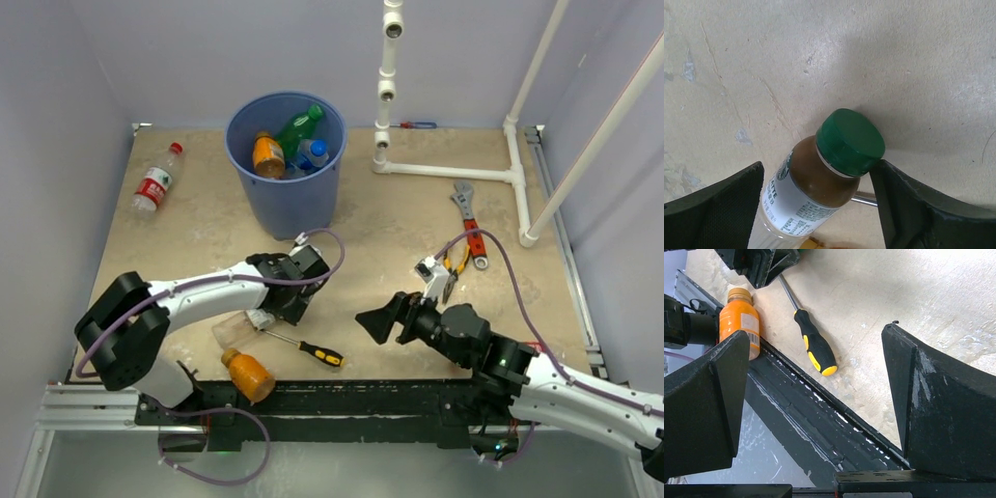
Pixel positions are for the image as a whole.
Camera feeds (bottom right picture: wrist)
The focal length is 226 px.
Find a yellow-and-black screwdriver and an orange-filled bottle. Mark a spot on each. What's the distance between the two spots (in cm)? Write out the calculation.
Yellow-and-black screwdriver: at (814, 342), depth ≈ 27.3 cm
Orange-filled bottle: at (738, 319), depth ≈ 35.2 cm
Difference across the image ≈ 12.7 cm
Depth difference = 35.2 − 27.3 = 7.9 cm
Total distance = √(difference across the image² + depth difference²) = √(12.7² + 7.9²) = 15.0 cm
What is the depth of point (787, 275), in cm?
36.0
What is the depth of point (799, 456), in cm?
32.1
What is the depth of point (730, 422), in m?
0.110
